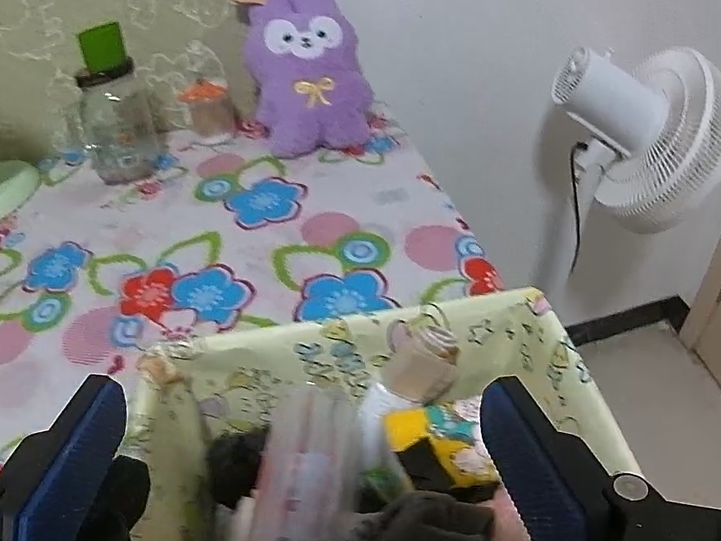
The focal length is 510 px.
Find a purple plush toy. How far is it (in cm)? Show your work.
Position in the image: (309, 75)
Endpoints: (254, 81), (359, 63)
Span in pixels = √((359 − 254)² + (81 − 63)²) = 107 px
Actual span ≈ 12.6 cm
Distance = focal length × actual span ÷ span in pixels = 510 × 12.6 ÷ 107 = 60.1 cm
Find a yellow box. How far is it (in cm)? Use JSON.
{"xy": [553, 342], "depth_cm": 20.6}
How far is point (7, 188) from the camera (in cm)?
57.4
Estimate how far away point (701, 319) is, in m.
1.013
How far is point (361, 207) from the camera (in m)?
0.478
